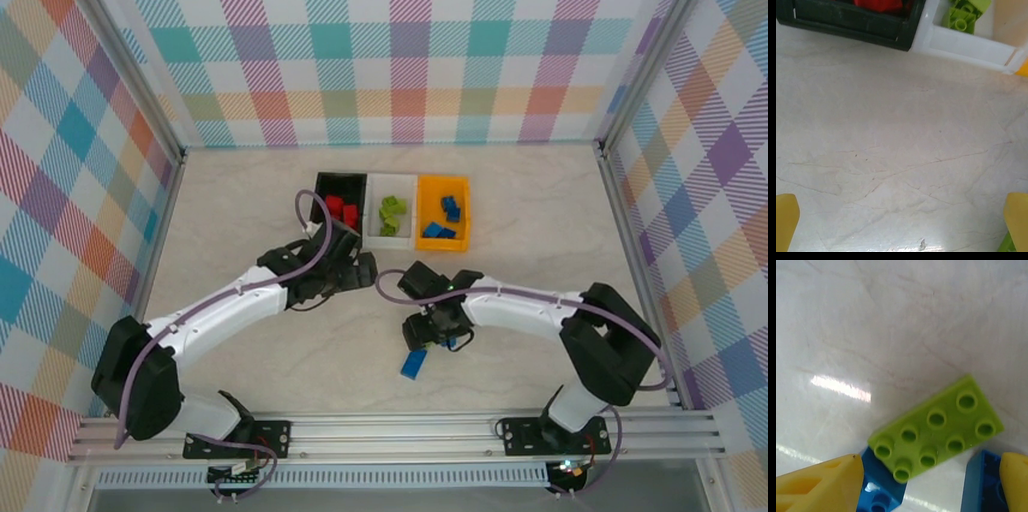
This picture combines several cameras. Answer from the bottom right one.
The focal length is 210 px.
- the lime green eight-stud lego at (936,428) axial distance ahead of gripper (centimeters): 1
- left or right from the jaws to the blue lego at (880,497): left
